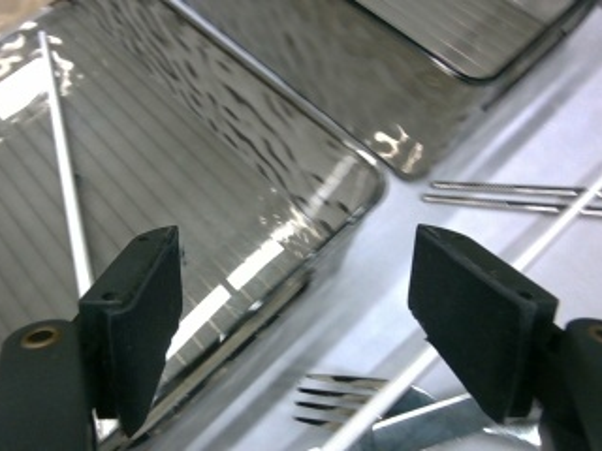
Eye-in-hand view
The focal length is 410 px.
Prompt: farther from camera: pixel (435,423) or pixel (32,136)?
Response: Comparing pixel (32,136) and pixel (435,423), the more distant object is pixel (32,136).

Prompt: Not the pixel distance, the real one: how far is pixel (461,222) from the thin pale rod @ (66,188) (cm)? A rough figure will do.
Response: From pixel (461,222) to the thin pale rod @ (66,188) it is 21 centimeters.

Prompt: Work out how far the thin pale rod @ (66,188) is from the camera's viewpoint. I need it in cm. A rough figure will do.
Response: Seen from the camera, the thin pale rod @ (66,188) lies at a depth of 20 centimeters.

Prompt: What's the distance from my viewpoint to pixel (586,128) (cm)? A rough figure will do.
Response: From the lens, pixel (586,128) is about 24 centimeters away.

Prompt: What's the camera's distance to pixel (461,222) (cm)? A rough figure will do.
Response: Pixel (461,222) has a depth from the camera of 21 centimeters.

